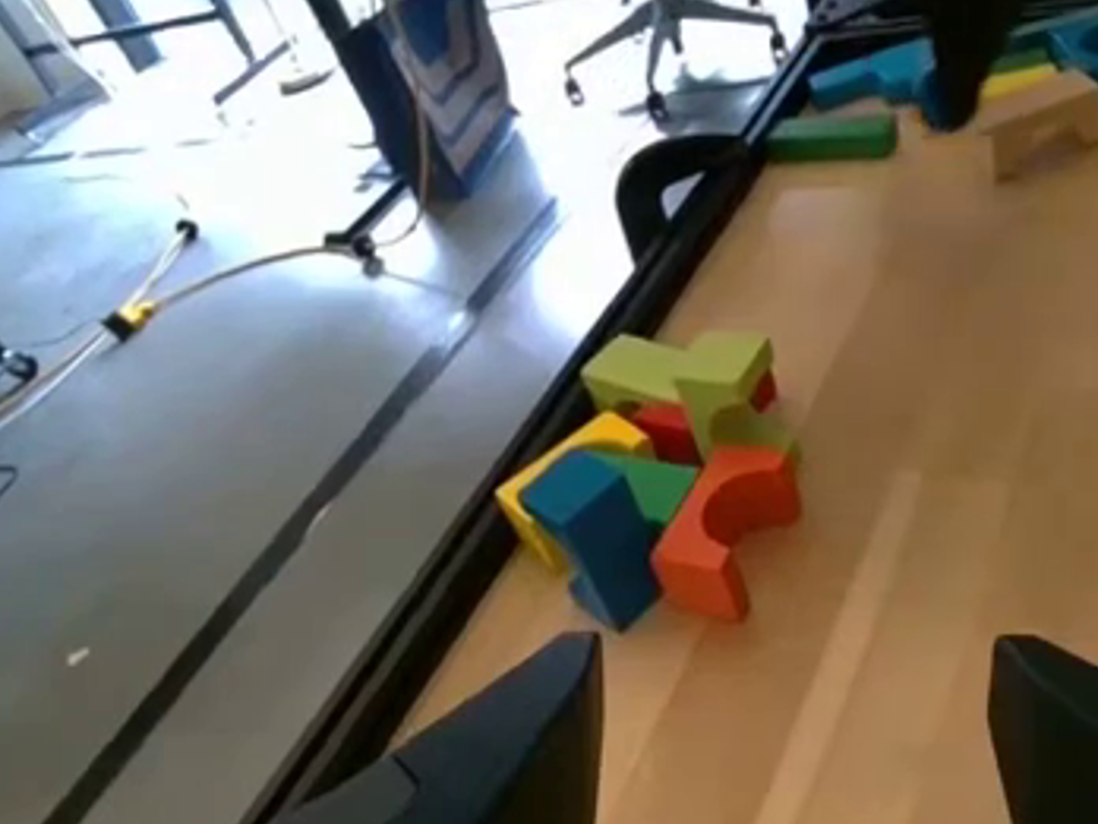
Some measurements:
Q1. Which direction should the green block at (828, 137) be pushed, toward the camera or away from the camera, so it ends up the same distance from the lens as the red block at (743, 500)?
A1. toward the camera

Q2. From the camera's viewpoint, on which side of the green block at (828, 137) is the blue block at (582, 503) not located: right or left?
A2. right

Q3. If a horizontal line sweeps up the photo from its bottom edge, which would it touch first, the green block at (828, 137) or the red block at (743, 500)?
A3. the red block

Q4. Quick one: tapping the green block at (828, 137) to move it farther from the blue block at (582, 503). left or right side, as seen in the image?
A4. left

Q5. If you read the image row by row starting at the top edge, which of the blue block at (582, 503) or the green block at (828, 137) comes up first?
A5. the green block

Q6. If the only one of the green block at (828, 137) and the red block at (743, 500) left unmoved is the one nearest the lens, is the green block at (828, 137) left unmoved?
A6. no

